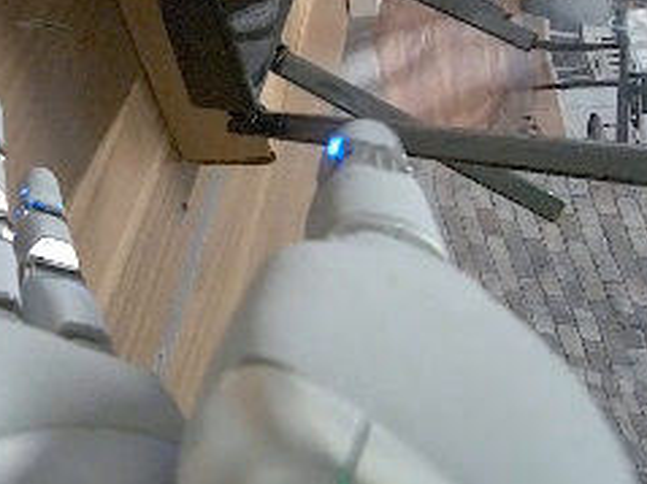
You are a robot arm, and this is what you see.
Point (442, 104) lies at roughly 93 cm from the camera.
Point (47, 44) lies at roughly 24 cm from the camera.
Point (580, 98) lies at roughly 91 cm from the camera.
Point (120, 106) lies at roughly 31 cm from the camera.
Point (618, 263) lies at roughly 74 cm from the camera.
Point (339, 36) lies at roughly 94 cm from the camera.
